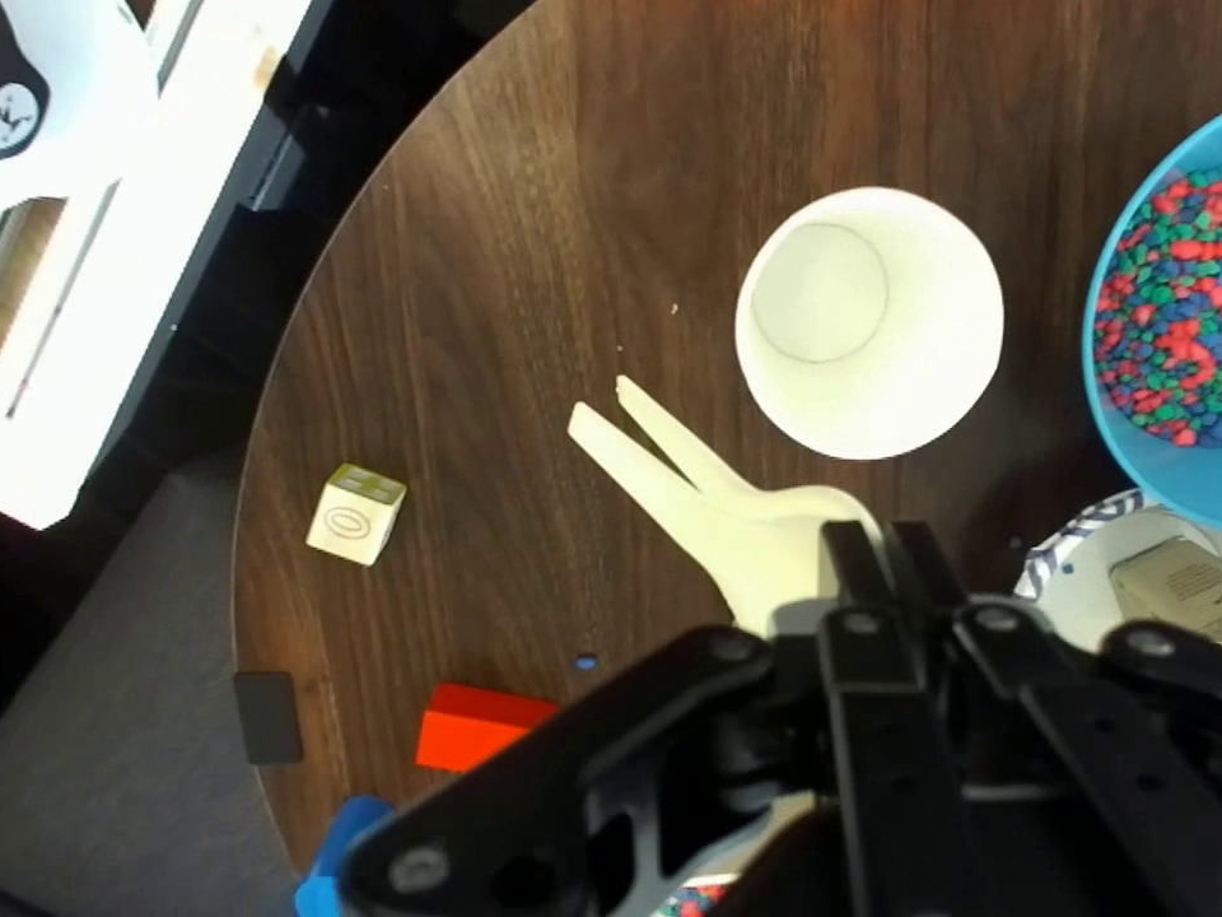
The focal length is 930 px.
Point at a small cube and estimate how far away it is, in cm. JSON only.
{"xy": [355, 517], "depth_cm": 40.5}
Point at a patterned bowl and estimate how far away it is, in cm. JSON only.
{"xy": [1077, 594], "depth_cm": 45.8}
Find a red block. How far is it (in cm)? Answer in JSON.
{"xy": [479, 726], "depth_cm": 44.3}
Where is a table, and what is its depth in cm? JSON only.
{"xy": [467, 358], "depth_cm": 41.7}
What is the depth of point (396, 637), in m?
0.457
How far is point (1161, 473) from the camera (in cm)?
40.5
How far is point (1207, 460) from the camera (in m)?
0.432
